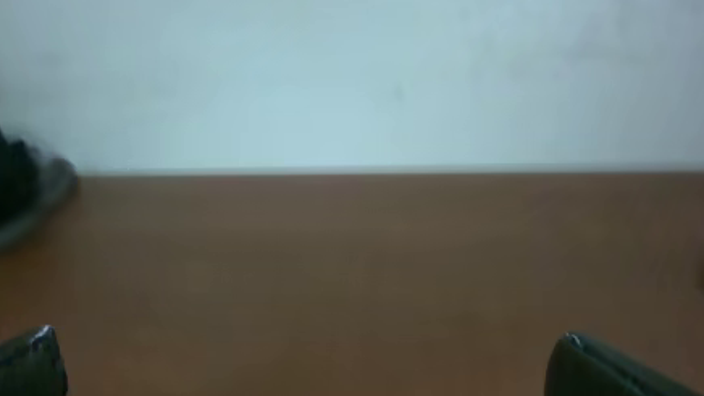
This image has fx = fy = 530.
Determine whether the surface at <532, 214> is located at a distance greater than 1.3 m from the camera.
No
